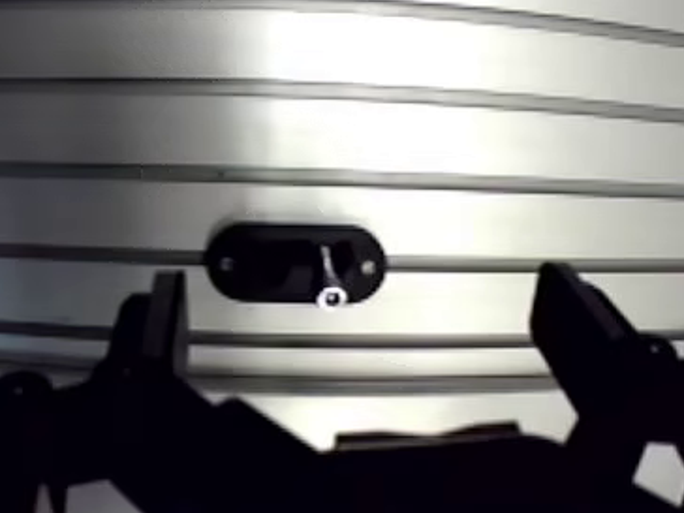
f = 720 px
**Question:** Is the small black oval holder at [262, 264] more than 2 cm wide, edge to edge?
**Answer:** yep

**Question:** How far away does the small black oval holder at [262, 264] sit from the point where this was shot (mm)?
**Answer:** 410 mm

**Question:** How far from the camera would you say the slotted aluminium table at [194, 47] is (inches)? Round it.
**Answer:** 16 in

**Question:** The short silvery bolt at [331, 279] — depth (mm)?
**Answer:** 379 mm

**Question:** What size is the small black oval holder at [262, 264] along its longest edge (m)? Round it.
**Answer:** 0.11 m

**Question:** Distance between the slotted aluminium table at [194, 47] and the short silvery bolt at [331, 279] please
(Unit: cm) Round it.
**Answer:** 15 cm

